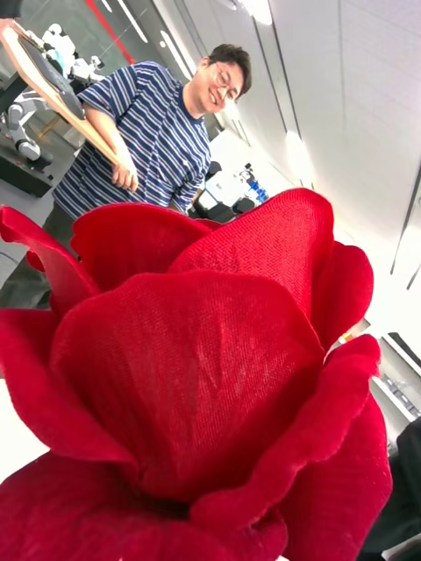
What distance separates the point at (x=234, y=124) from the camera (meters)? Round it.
5.99 m
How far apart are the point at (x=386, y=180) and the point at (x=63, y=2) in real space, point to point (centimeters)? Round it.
429 cm
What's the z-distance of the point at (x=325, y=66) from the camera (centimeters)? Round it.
324 cm
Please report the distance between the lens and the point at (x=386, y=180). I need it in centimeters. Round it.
358 cm
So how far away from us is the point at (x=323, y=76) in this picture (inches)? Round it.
133 in
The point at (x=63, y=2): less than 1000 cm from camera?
yes
